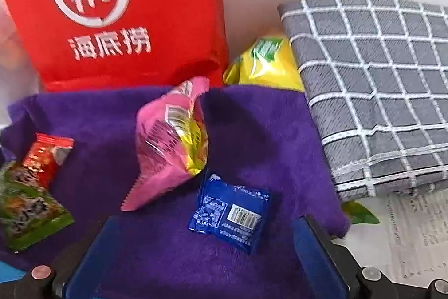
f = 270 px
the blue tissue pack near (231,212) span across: 52 mm
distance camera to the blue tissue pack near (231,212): 194 mm
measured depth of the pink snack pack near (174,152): 199 mm
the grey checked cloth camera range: 233 mm
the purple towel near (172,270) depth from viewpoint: 184 mm
